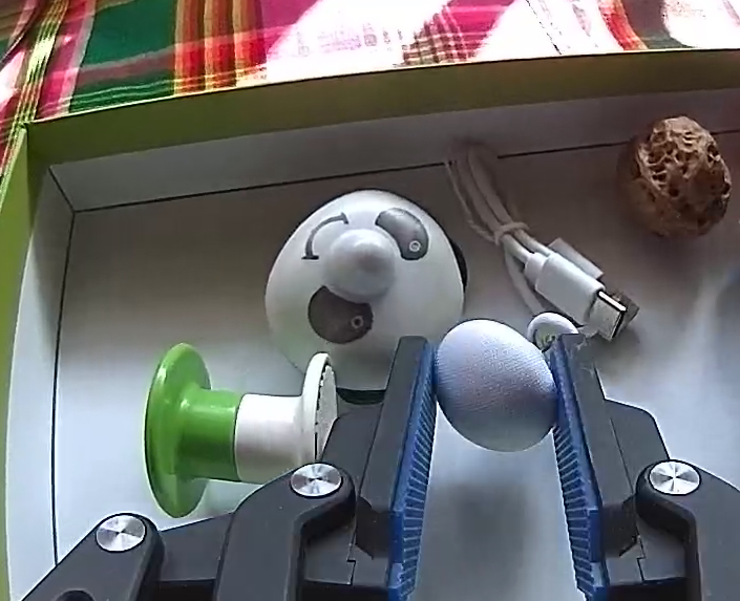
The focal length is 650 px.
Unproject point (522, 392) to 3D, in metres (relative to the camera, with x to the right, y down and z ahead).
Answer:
(0.025, 0.016, 0.107)

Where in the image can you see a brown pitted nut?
[681,176]

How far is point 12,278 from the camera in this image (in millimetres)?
127

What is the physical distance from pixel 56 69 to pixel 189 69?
0.05 meters

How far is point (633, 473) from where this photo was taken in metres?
0.08

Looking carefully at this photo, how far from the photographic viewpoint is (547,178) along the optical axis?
0.536 ft

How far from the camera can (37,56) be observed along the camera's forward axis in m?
0.20

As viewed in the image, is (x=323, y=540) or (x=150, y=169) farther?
(x=150, y=169)

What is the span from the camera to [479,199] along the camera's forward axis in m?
0.15

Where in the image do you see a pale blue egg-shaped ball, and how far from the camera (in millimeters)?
(495,383), 108 millimeters

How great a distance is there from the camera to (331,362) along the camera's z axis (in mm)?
130

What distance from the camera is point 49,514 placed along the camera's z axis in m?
0.12

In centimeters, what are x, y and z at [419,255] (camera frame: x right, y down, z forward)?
(1.0, -0.9, 13.5)

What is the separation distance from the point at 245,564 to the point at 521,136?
12.7cm

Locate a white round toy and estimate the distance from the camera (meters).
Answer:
(364, 276), 0.129 meters

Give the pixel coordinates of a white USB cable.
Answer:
[553, 255]

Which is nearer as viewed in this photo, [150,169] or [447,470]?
[447,470]

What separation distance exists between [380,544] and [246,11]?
7.21 inches

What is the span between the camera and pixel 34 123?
13.6 centimetres

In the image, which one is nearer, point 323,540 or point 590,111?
point 323,540

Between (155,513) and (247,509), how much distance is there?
0.06 metres
